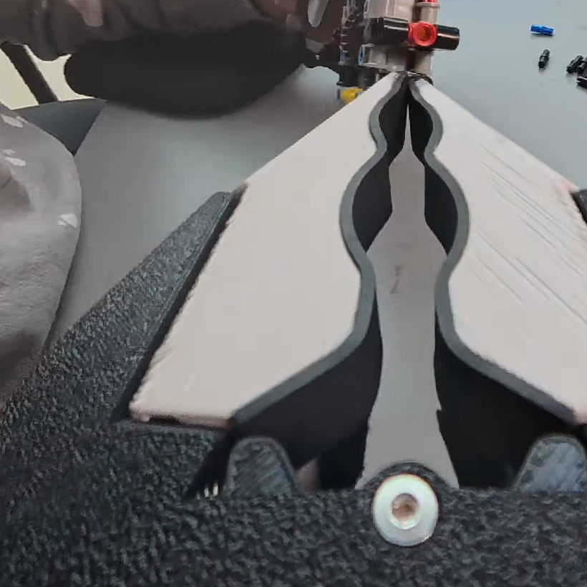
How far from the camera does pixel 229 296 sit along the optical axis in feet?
0.27

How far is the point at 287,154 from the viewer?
0.10 meters

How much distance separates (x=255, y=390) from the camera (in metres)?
0.07

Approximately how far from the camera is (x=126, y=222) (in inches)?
12.96

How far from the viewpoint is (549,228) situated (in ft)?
0.27
